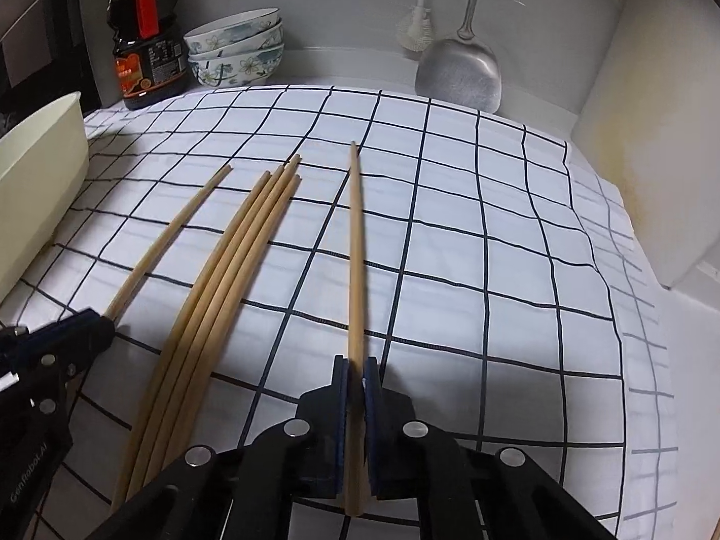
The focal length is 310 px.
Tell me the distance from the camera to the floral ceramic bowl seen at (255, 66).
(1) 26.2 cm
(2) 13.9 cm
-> 1
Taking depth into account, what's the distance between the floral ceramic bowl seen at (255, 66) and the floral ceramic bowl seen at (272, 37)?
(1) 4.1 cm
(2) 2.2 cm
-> 1
